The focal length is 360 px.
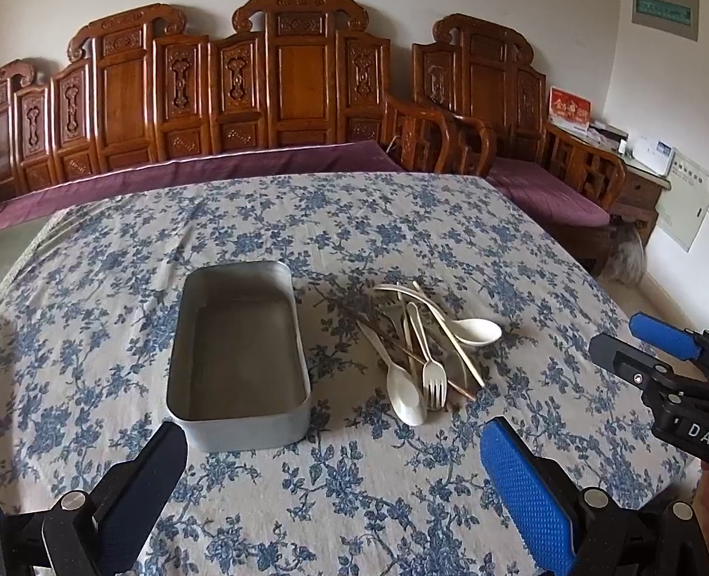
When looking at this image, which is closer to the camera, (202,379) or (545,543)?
(545,543)

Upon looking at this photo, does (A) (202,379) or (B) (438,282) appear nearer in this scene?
(A) (202,379)

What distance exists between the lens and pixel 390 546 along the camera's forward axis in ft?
0.745

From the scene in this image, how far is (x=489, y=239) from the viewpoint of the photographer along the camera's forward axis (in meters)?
0.621

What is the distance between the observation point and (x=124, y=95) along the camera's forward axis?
106.2cm

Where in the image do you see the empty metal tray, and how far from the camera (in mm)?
[240, 350], 373 mm

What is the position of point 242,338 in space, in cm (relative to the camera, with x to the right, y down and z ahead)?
(-12.4, 5.5, 38.6)

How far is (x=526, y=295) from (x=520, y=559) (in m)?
0.372

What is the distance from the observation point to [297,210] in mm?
637

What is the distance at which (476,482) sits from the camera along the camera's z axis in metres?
0.275

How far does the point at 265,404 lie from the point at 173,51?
1393mm

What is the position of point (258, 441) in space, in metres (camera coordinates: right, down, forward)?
(-0.079, 0.126, 0.274)

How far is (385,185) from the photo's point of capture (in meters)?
0.764

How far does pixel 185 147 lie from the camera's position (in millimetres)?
1227

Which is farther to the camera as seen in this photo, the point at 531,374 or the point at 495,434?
the point at 531,374

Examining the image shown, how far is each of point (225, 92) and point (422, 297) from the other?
47.38 inches

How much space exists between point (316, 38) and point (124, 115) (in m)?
0.799

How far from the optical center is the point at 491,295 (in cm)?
49.0
